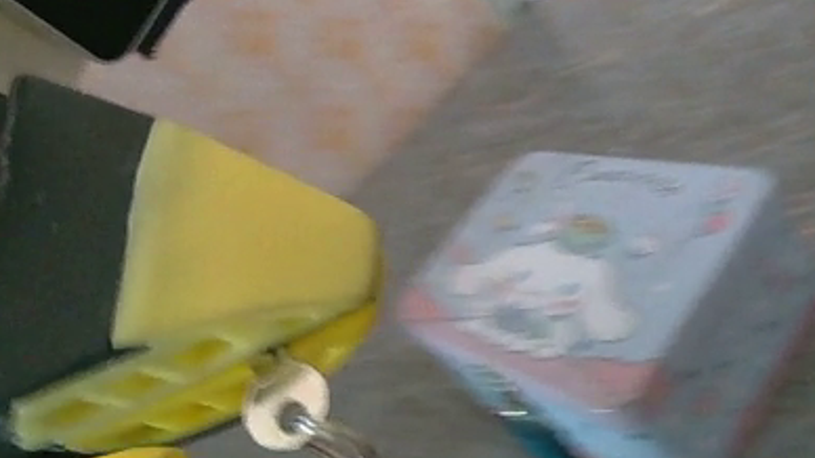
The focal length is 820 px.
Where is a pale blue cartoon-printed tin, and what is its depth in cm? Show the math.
Position in the image: (620, 301)
Edge pixels: (544, 423), (684, 164)
Size in pixels = sqrt((684 - 544)^2 + (423 - 164)^2) = 294 px
True size ≈ 13.5 cm
Depth = focal length * true size / size in pixels = 820 * 13.5 / 294 = 37.7 cm
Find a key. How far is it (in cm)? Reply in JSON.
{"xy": [284, 417], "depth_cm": 13.4}
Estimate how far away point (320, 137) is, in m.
0.831
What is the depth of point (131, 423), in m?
0.140
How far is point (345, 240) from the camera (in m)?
0.135
